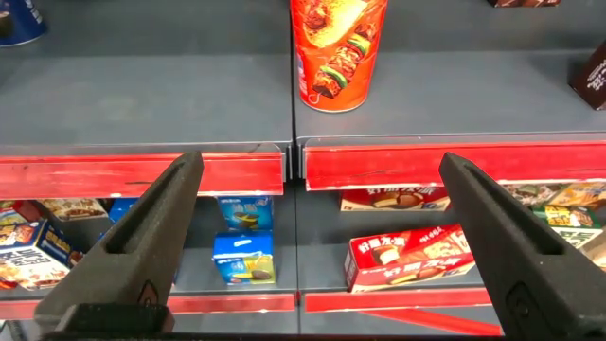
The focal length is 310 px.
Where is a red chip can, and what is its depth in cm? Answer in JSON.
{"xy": [337, 25], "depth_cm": 23.2}
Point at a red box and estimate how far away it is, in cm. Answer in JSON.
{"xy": [392, 260], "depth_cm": 51.4}
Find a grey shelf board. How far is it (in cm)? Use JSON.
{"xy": [146, 75], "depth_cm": 34.1}
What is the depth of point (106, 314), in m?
0.061
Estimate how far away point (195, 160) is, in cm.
11.5
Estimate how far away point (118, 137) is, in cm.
28.6
